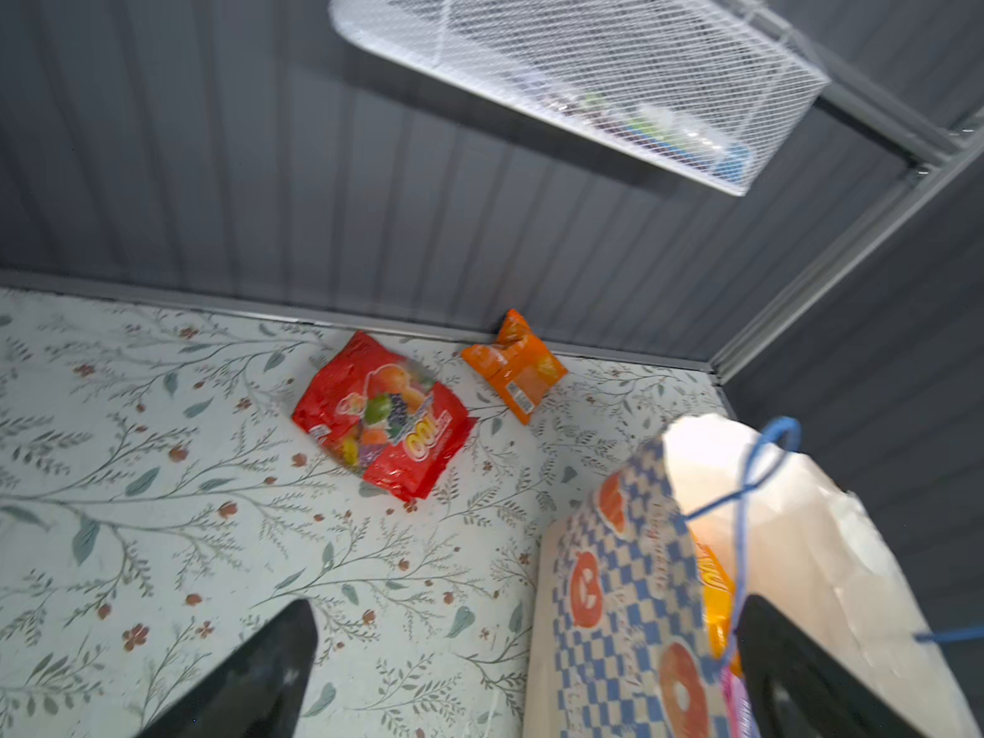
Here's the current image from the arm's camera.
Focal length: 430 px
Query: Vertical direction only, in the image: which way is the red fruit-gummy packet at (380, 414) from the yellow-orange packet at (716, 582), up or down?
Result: up
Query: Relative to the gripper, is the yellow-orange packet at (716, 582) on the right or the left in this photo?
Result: right
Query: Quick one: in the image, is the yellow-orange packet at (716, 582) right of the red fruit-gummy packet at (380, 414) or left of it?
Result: right
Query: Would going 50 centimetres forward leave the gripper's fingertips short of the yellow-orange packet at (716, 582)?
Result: nope
